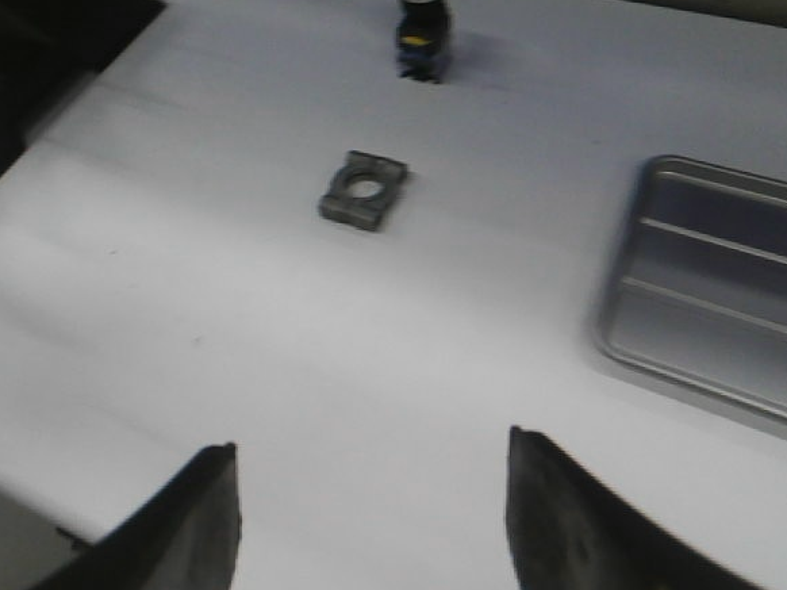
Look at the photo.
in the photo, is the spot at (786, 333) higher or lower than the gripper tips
The spot at (786, 333) is higher in the photo.
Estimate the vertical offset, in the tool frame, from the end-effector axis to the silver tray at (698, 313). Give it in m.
Move the gripper 0.052 m down.
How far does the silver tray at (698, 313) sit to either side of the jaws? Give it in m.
0.171 m right, roughly.
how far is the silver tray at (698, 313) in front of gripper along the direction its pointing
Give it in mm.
Close to 217 mm.
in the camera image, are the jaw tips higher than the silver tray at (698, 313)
No.
